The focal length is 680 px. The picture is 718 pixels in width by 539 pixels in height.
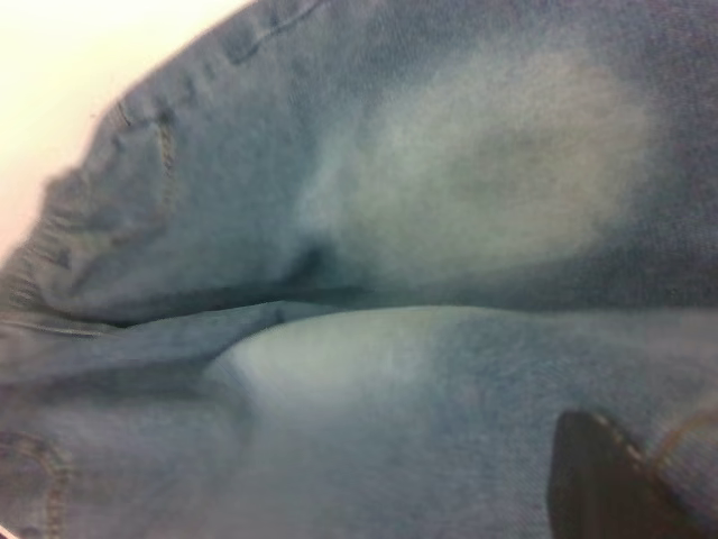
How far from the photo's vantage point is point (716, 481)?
0.104m

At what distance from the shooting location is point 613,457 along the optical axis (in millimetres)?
106

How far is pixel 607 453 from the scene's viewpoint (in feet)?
0.353
